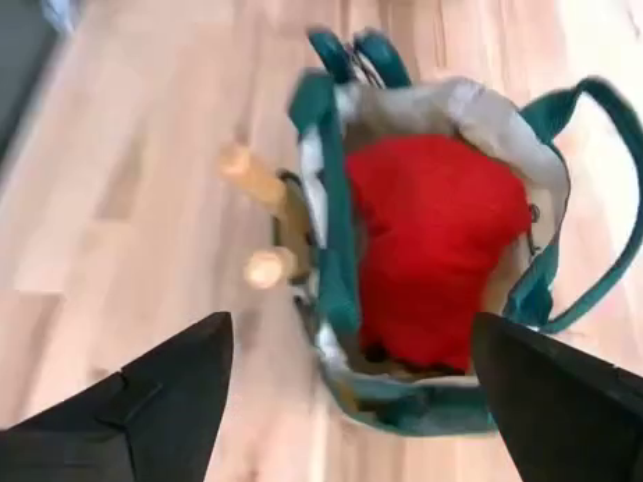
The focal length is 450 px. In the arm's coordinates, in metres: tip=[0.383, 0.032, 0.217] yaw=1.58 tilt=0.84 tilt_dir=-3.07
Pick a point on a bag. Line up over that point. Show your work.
Bag: at (347, 112)
Going straight down, the gripper lands at: (358, 406)
Gap right in the image ≈ -0.001 m
Gap up in the image ≈ 0.153 m
Image right, in the arm's axes = (cos(yaw), sin(yaw)) = (cos(1.58), sin(1.58)) = (-0.009, 1.000)
Image up, in the arm's axes = (-sin(yaw), cos(yaw)) = (-1.000, -0.009)
Move = gap right × image right + gap up × image up = -0.001 × (-0.009, 1.000) + 0.153 × (-1.000, -0.009) = (-0.153, -0.002) m
Target = tip + move = (0.383, 0.032) + (-0.153, -0.002) = (0.230, 0.030) m
Length of the move = √((-0.153)² + (-0.002)²) = 0.153 m
Lined up before moving (within 0.02 m)? 0.153 ≥ 0.02, so no
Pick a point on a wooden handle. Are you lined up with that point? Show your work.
Wooden handle: at (270, 266)
Going straight down, the gripper lands at: (358, 406)
Gap right in the image ≈ -0.035 m
Gap up in the image ≈ 0.046 m
Image right, in the arm's axes = (cos(yaw), sin(yaw)) = (cos(1.58), sin(1.58)) = (-0.009, 1.000)
Image up, in the arm's axes = (-sin(yaw), cos(yaw)) = (-1.000, -0.009)
Move = gap right × image right + gap up × image up = -0.035 × (-0.009, 1.000) + 0.046 × (-1.000, -0.009) = (-0.046, -0.035) m
Target = tip + move = (0.383, 0.032) + (-0.046, -0.035) = (0.337, -0.003) m
Length of the move = √((-0.046)² + (-0.035)²) = 0.058 m
Lined up (within 0.02 m)? 0.058 ≥ 0.02, so no
